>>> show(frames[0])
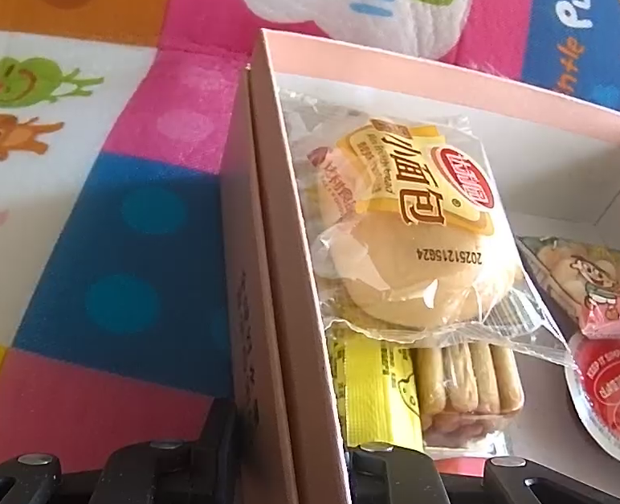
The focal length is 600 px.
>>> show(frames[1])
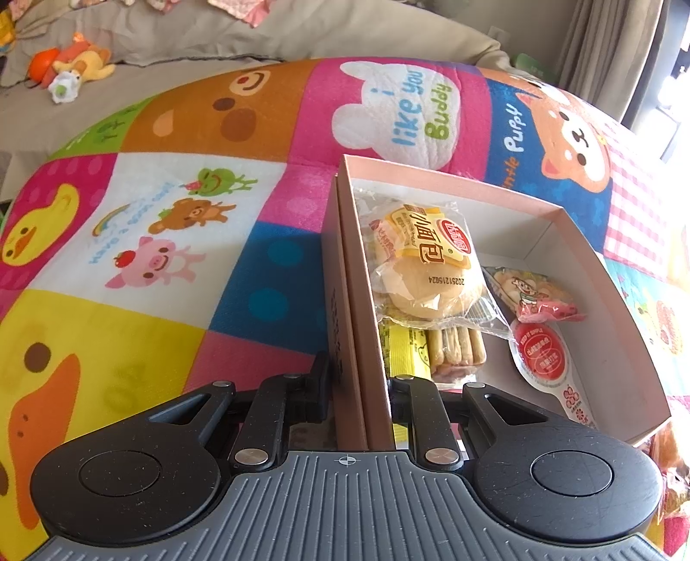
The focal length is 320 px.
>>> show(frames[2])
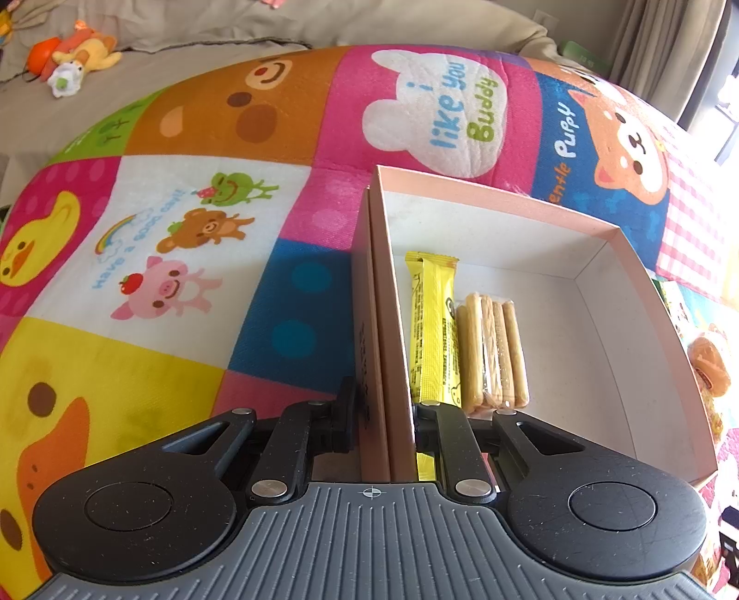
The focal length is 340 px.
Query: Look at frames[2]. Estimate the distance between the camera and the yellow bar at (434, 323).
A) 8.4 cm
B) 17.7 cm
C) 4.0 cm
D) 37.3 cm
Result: B
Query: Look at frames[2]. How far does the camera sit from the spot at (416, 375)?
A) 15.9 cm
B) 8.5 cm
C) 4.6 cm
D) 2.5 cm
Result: A
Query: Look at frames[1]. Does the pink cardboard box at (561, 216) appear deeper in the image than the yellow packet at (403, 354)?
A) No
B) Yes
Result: B
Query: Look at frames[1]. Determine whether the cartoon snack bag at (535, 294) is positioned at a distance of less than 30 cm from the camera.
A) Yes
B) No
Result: A
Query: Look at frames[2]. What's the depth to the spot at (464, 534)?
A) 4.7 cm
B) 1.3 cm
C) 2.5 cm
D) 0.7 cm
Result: A
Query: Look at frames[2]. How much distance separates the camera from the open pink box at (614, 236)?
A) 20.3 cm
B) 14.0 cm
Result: A
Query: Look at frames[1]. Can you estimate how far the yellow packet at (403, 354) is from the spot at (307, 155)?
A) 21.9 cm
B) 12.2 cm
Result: A
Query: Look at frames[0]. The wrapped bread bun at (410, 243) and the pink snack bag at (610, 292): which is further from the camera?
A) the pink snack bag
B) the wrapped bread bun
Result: A
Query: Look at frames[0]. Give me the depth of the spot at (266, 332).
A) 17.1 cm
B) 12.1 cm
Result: B
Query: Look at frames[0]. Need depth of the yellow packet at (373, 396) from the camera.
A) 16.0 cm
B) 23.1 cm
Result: A
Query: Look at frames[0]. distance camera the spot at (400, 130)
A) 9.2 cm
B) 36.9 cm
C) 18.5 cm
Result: C
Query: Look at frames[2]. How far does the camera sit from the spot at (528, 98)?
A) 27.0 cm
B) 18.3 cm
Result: A
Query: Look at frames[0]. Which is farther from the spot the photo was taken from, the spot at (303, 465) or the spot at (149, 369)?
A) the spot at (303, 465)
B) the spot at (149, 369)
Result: B
